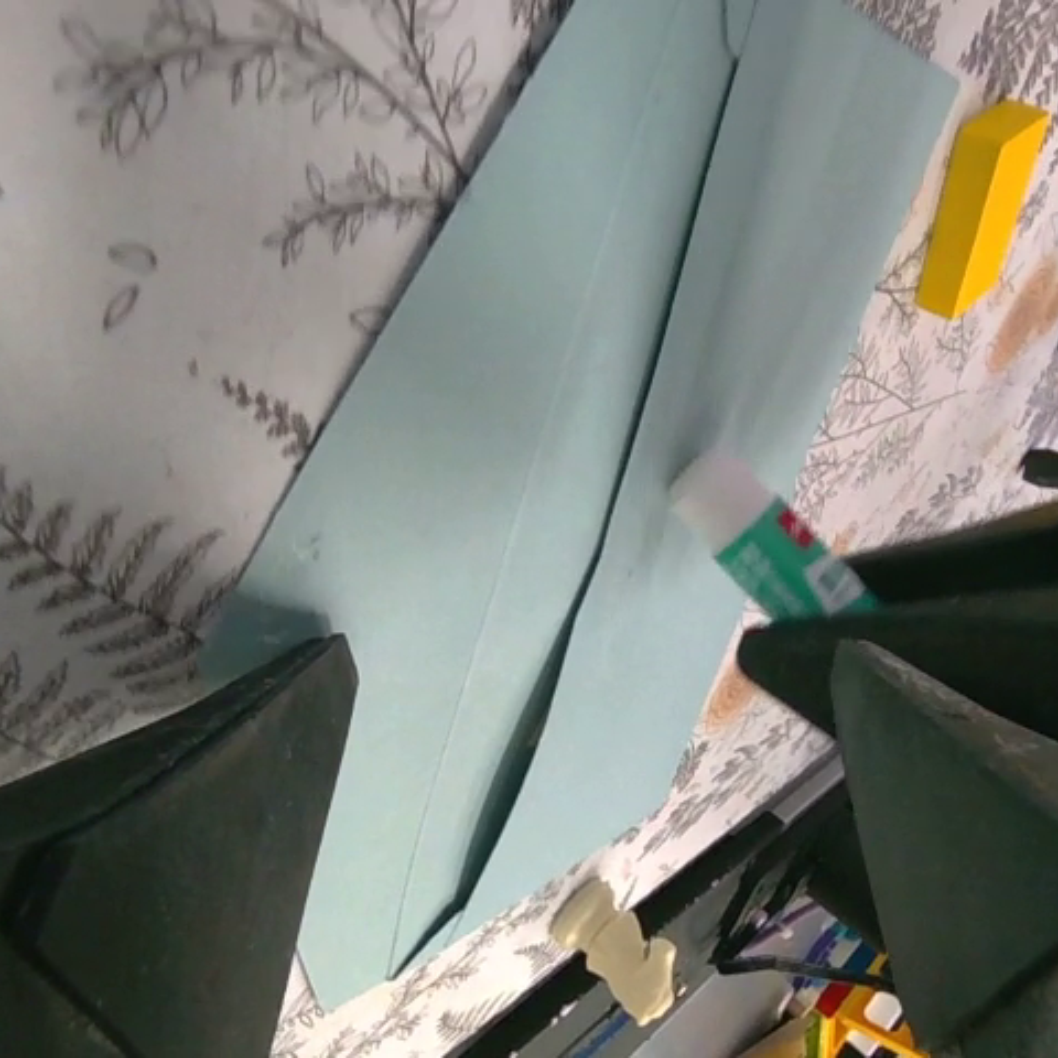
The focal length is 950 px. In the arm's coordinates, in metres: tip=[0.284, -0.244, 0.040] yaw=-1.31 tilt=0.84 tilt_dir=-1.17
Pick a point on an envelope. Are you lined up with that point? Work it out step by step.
Envelope: pixel (622, 329)
Spot straight below the gripper: (455, 565)
Offset right in the picture ≈ 0.043 m
Offset up in the picture ≈ 0.028 m
Picture right, in the arm's axes = (cos(yaw), sin(yaw)) = (cos(-1.31), sin(-1.31)) = (0.258, -0.966)
Picture up, in the arm's axes = (-sin(yaw), cos(yaw)) = (0.966, 0.258)
Move = offset right × picture right + offset up × picture up = 0.043 × (0.258, -0.966) + 0.028 × (0.966, 0.258) = (0.038, -0.034) m
Goal = tip + move = (0.284, -0.244) + (0.038, -0.034) = (0.322, -0.278) m
Distance to move = √(0.038² + (-0.034)²) = 0.051 m
Lined up (within 0.02 m)? 0.051 ≥ 0.02, so no
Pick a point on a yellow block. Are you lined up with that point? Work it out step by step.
Yellow block: pixel (999, 137)
Spot straight below the gripper: (455, 565)
Offset right in the picture ≈ 0.165 m
Offset up in the picture ≈ 0.030 m
Picture right, in the arm's axes = (cos(yaw), sin(yaw)) = (cos(-1.31), sin(-1.31)) = (0.258, -0.966)
Picture up, in the arm's axes = (-sin(yaw), cos(yaw)) = (0.966, 0.258)
Move = offset right × picture right + offset up × picture up = 0.165 × (0.258, -0.966) + 0.030 × (0.966, 0.258) = (0.072, -0.152) m
Goal = tip + move = (0.284, -0.244) + (0.072, -0.152) = (0.356, -0.396) m
Distance to move = √(0.072² + (-0.152)²) = 0.168 m
Lined up (within 0.02 m)? 0.168 ≥ 0.02, so no
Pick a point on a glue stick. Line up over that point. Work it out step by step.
Glue stick: pixel (765, 545)
Spot straight below the gripper: (455, 565)
Offset right in the picture ≈ 0.057 m
Offset up in the picture ≈ -0.018 m (measured in the arm's xy plane; from this camera angle, the point appears above the landing spot)
Picture right, in the arm's axes = (cos(yaw), sin(yaw)) = (cos(-1.31), sin(-1.31)) = (0.258, -0.966)
Picture up, in the arm's axes = (-sin(yaw), cos(yaw)) = (0.966, 0.258)
Move = offset right × picture right + offset up × picture up = 0.057 × (0.258, -0.966) + (-0.018) × (0.966, 0.258) = (-0.003, -0.060) m
Goal = tip + move = (0.284, -0.244) + (-0.003, -0.060) = (0.281, -0.304) m
Distance to move = √((-0.003)² + (-0.060)²) = 0.060 m
Already lined up (within 0.02 m)? 0.060 ≥ 0.02, so no
